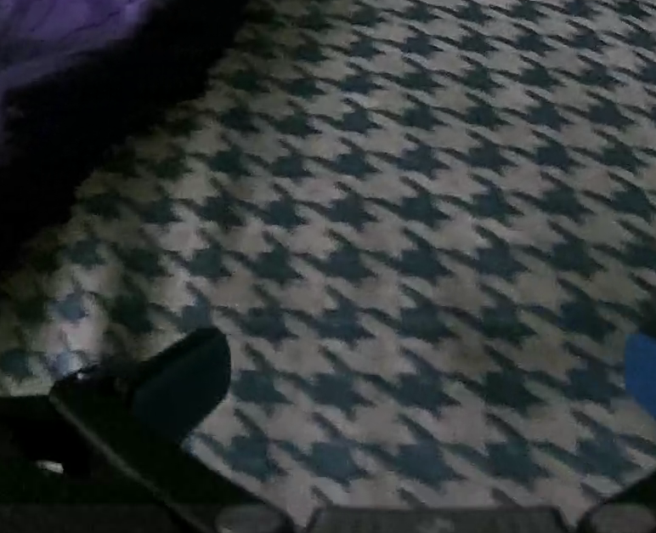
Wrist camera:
Estimate depth: the point at <178, 307>. Answer: 0.213 m
How far is the houndstooth mat at <465, 153> from me, looking through this camera? Answer unknown if you can't see it. Answer: 0.225 m
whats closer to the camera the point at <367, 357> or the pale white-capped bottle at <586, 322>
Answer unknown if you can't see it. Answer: unknown
What depth would a depth sensor at the camera report for the point at <403, 177>? Answer: 0.225 m
